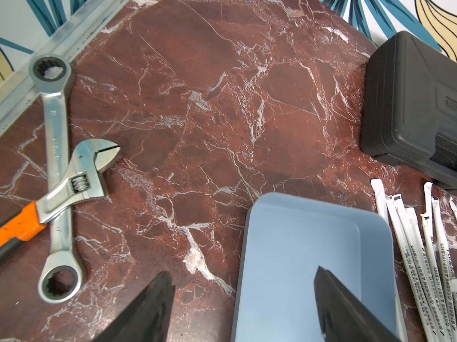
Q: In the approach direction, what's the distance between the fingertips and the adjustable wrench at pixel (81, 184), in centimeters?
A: Around 9.4 centimeters forward.
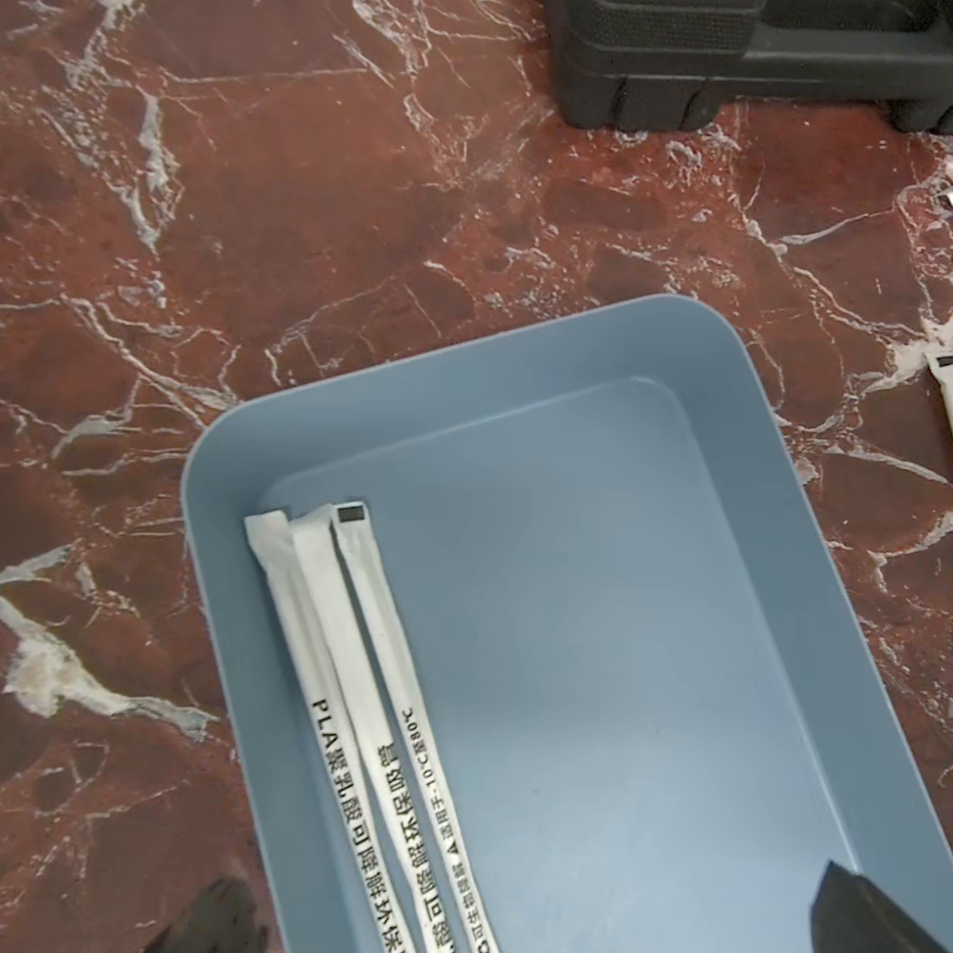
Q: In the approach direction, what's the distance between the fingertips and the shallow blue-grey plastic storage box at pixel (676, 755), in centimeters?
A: Around 10.5 centimeters forward.
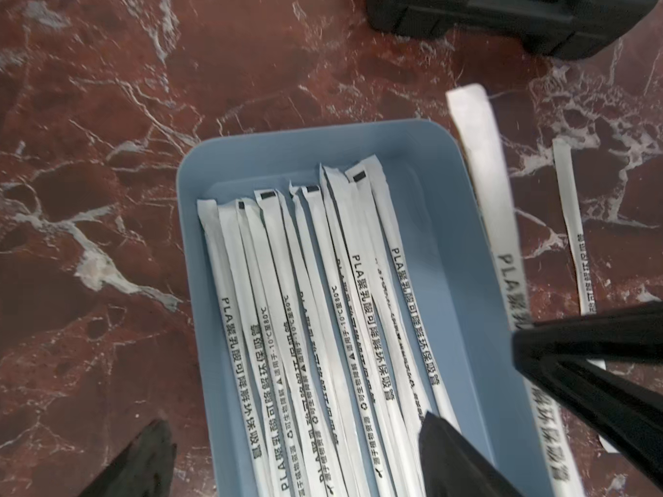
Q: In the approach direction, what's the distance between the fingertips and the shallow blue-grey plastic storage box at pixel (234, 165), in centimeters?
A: Around 15.2 centimeters forward.
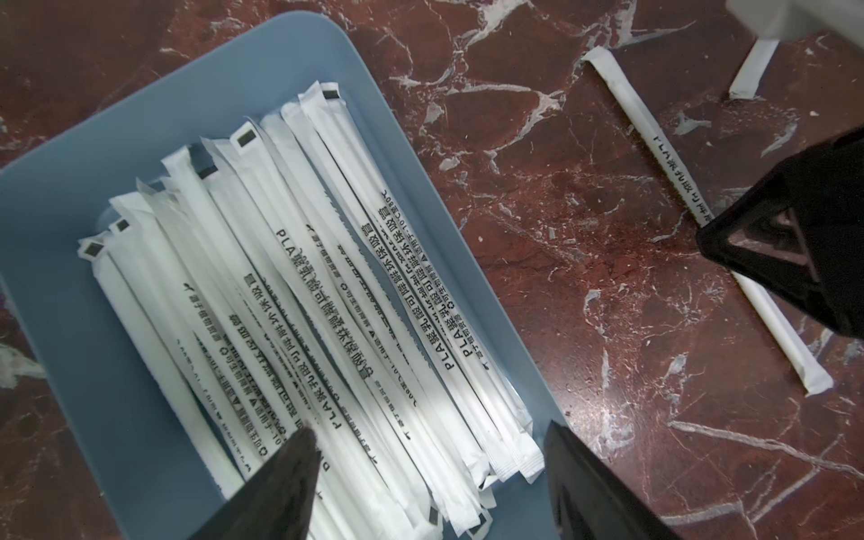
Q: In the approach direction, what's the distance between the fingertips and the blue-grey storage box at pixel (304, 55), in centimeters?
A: Around 13.2 centimeters forward.
